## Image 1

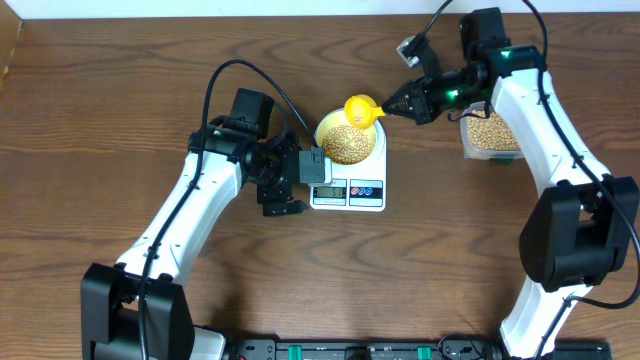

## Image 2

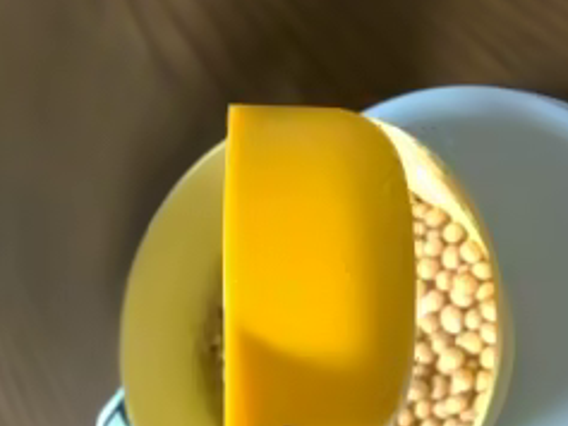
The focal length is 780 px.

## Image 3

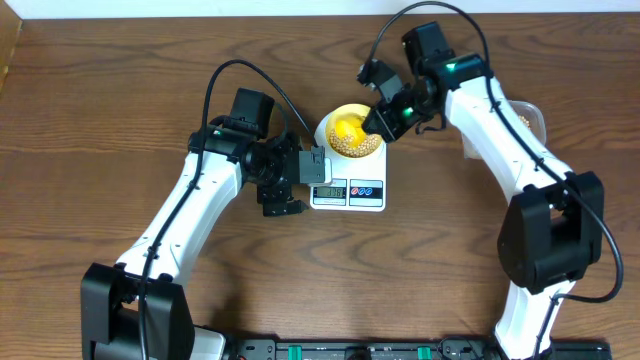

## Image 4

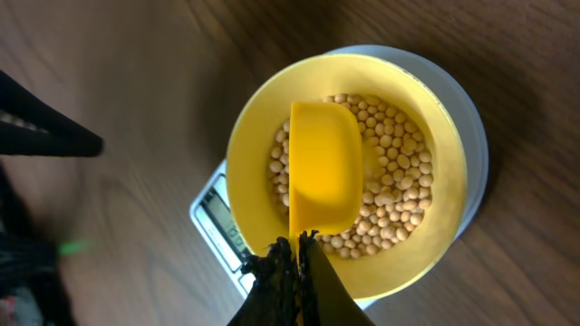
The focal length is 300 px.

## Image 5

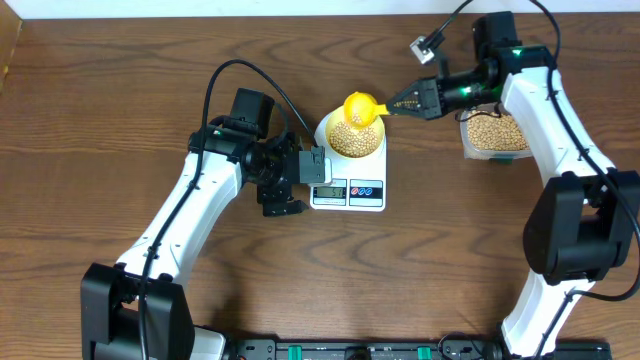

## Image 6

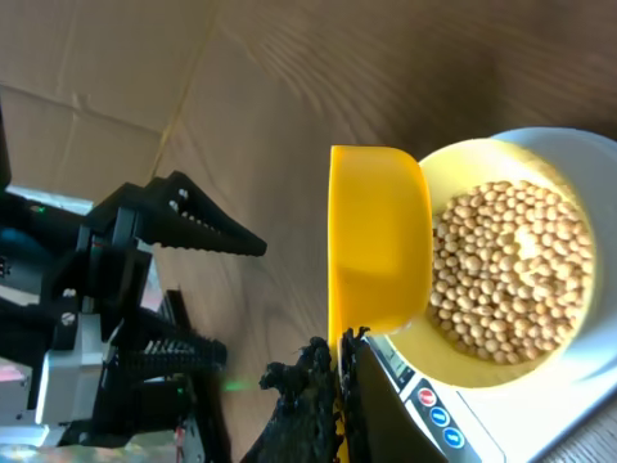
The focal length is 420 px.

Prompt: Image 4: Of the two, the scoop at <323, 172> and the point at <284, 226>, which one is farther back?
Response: point at <284, 226>

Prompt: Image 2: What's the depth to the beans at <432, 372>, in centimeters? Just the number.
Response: 21.1

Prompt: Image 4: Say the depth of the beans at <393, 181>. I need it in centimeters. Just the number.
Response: 16.1

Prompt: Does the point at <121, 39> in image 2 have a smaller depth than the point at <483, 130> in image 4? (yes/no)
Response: No

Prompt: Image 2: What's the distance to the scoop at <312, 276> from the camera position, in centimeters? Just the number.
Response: 12.2

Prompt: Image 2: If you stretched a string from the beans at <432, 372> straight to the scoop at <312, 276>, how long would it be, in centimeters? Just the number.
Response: 10.1

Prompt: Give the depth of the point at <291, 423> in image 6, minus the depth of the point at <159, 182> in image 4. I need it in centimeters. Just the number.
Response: -24.3

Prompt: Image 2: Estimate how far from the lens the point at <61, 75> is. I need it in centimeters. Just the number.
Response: 41.5

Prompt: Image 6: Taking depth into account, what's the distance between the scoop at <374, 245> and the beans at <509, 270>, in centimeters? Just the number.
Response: 12.2

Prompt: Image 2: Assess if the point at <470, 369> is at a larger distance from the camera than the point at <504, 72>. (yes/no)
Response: No

